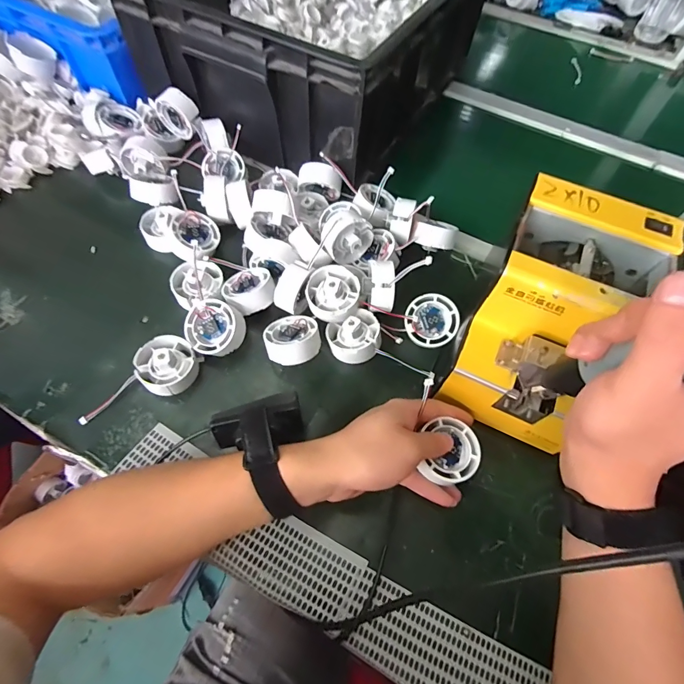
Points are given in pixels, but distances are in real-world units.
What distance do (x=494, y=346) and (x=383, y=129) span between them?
1.154ft

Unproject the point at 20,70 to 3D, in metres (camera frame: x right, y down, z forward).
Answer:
(-0.435, -0.368, 0.518)

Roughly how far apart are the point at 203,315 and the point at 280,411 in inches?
5.72

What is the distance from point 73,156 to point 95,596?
543 mm

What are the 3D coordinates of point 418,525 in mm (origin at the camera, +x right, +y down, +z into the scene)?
(65, 157, 327)

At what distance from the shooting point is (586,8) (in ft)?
2.768

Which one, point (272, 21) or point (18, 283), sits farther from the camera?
point (272, 21)

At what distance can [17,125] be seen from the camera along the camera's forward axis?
20.31 inches

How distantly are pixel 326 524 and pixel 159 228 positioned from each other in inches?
14.83

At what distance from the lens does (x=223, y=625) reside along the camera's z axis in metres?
0.448

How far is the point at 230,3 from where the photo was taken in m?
0.571

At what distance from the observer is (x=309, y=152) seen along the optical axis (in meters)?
0.470

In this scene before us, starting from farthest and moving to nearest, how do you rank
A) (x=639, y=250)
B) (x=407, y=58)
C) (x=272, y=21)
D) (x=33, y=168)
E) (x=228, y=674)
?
1. (x=272, y=21)
2. (x=33, y=168)
3. (x=407, y=58)
4. (x=228, y=674)
5. (x=639, y=250)

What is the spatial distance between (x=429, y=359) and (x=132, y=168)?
449 millimetres

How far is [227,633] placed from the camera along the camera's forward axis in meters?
0.436

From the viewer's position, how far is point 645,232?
1.009 ft

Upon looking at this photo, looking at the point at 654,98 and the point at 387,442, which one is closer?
the point at 387,442

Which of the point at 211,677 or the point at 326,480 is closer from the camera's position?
the point at 326,480

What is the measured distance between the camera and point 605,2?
864 millimetres

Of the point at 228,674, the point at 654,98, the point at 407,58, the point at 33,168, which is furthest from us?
the point at 654,98

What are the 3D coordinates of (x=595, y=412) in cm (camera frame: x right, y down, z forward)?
(12.9, 3.6, 19.4)

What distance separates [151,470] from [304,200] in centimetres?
33.8

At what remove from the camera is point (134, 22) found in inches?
18.46
